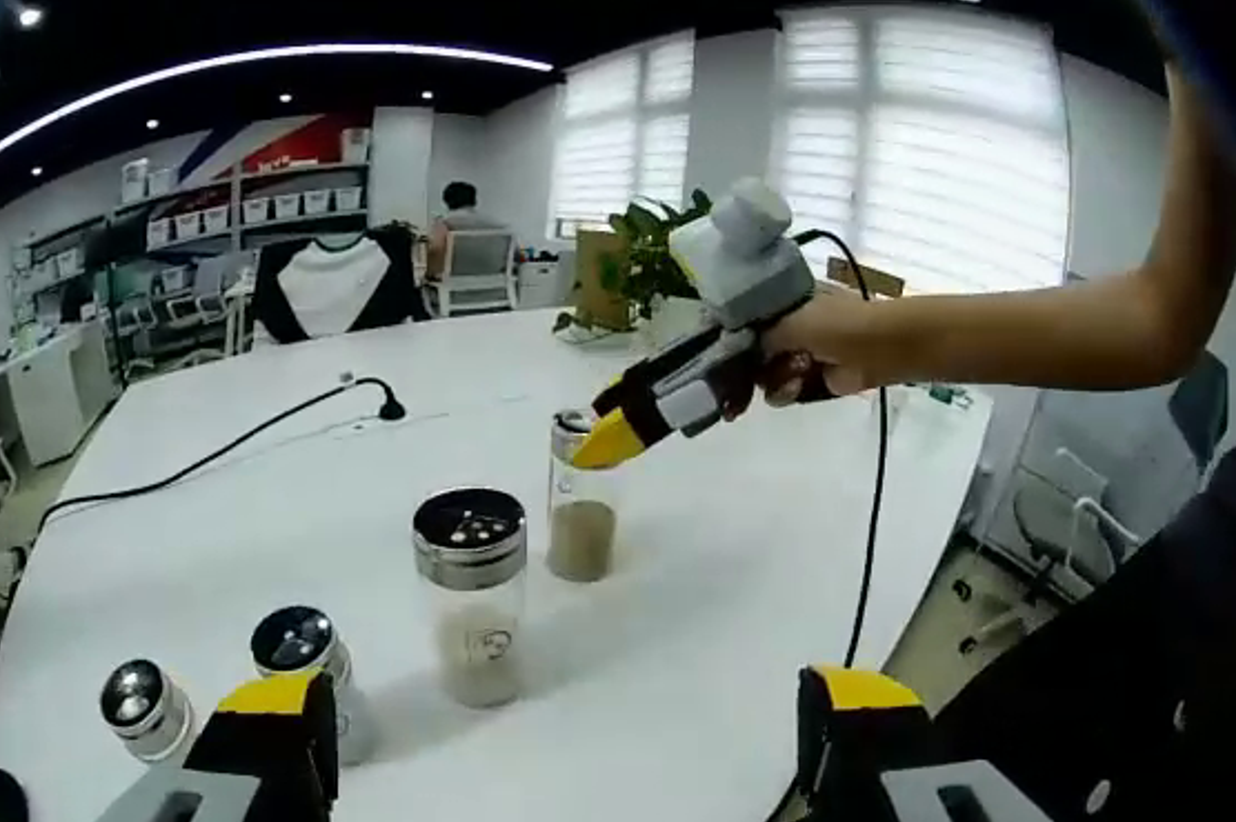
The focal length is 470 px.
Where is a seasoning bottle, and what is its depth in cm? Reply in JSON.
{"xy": [583, 492], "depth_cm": 31.6}
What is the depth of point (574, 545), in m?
0.336
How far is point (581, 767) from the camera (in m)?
0.217
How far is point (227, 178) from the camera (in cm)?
300.5
